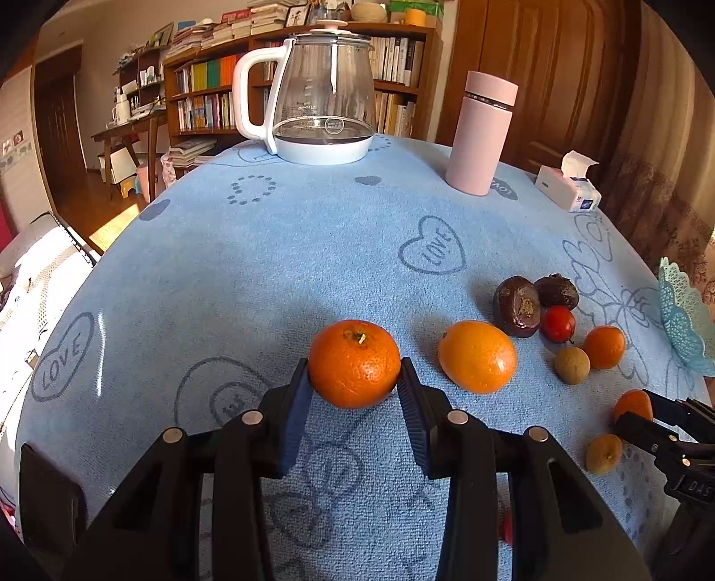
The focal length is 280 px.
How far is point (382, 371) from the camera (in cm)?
10.1
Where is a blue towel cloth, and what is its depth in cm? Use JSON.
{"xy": [199, 311], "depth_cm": 15.1}
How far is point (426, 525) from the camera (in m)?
0.09
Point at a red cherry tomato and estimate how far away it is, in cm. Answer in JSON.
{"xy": [557, 321], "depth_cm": 15.7}
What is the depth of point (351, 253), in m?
0.20
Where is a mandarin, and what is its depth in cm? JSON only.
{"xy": [353, 358], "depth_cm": 9.9}
